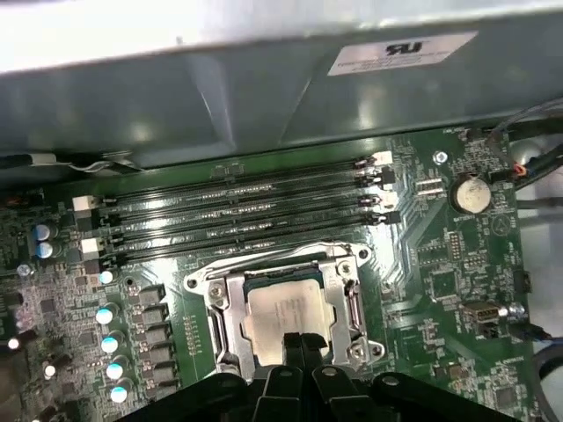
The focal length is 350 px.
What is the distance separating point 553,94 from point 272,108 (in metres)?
0.136

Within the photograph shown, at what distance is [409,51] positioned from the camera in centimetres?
7.9

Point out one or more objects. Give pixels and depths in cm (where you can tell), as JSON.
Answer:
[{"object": "thin wire lever", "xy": [272, 256]}, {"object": "cpu cover", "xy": [343, 294], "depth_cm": 18.7}, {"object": "case wall", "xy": [263, 96], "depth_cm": 9.2}]

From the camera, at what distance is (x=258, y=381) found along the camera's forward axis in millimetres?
108

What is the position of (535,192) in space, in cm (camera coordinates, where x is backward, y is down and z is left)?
(-22.0, -1.5, -16.3)

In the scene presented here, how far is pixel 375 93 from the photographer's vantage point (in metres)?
0.110

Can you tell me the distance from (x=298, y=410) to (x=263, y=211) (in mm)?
113

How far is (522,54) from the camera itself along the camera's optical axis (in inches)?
3.67

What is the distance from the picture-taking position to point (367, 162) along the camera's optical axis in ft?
0.602

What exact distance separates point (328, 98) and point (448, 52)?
1.42 inches

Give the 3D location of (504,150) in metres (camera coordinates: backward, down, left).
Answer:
(-0.200, -0.037, -0.130)

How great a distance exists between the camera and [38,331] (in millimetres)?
179

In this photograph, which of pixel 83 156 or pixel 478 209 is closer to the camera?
pixel 83 156

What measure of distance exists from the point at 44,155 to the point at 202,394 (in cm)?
10.9

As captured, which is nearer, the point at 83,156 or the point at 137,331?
the point at 83,156

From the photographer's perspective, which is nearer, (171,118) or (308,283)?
(171,118)

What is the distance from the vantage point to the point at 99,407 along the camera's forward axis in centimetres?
18.4

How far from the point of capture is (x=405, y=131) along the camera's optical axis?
19.3cm
